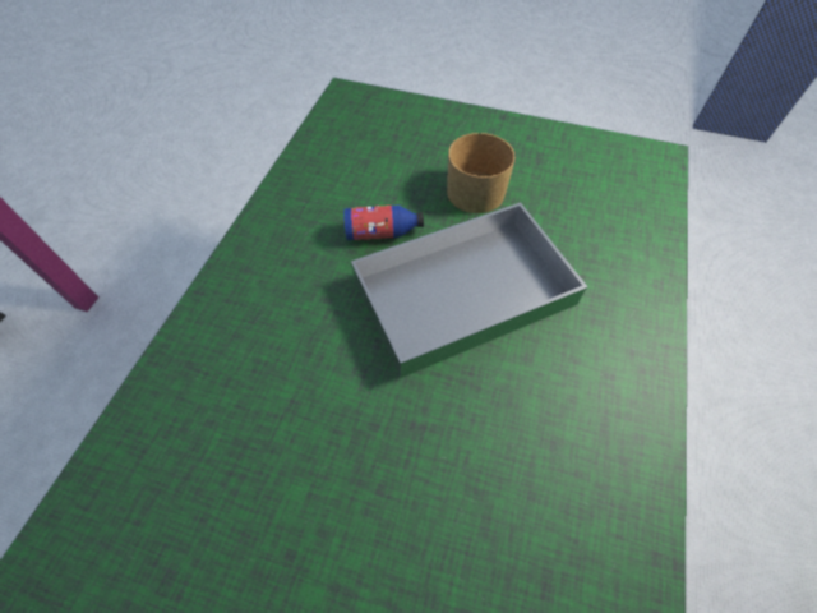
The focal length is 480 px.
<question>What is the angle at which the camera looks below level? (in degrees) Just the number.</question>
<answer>58</answer>
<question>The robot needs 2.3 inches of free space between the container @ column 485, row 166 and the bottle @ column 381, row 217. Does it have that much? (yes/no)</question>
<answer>yes</answer>
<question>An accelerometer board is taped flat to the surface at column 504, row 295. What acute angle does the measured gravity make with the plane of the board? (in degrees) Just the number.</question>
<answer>90</answer>
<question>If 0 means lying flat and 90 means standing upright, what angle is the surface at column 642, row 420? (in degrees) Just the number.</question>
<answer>0</answer>
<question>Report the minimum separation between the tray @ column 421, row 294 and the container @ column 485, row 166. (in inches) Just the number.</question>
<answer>1.9</answer>
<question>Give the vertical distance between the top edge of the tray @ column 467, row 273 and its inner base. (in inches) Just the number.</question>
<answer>2.1</answer>
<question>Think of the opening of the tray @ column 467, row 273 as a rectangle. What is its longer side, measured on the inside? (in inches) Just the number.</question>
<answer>13.9</answer>
